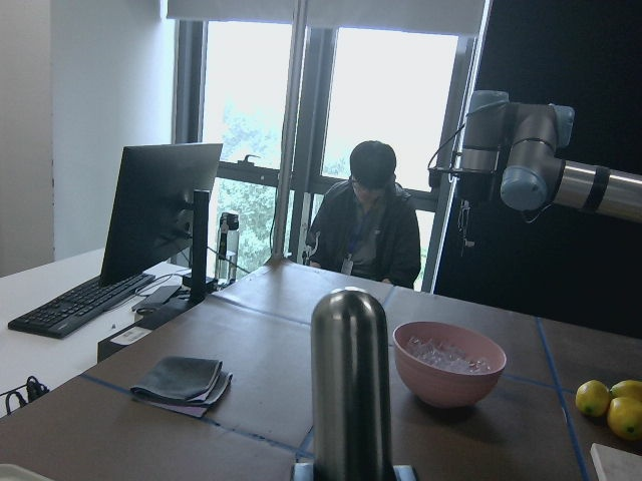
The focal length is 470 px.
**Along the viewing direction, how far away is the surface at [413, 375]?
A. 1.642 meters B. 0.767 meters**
B. 0.767 meters

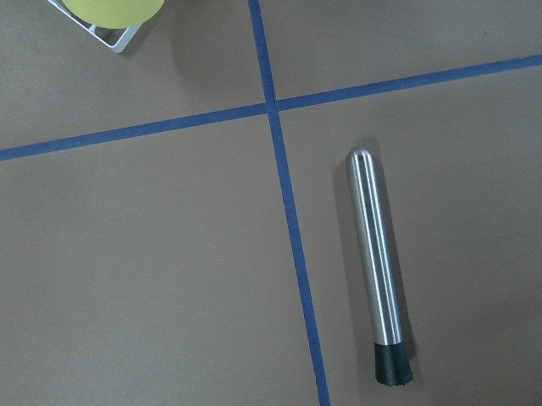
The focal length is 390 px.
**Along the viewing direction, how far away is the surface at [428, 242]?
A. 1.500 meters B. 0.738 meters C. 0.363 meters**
C. 0.363 meters

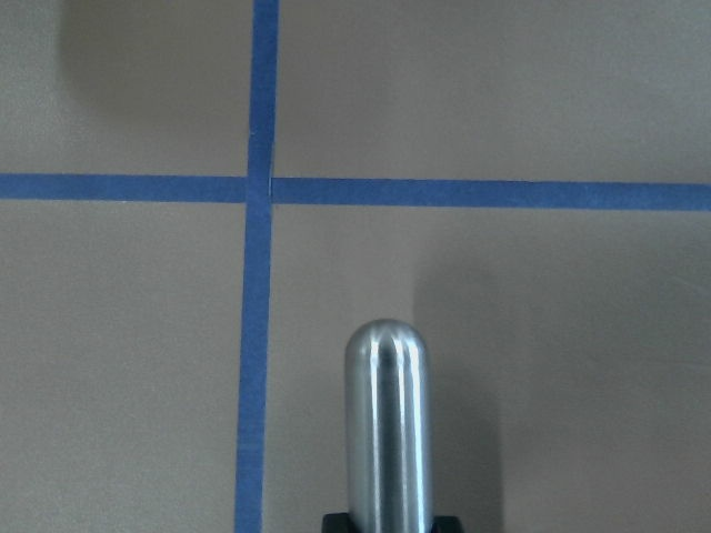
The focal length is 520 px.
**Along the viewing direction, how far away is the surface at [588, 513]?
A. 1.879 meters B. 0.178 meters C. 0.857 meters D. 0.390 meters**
B. 0.178 meters

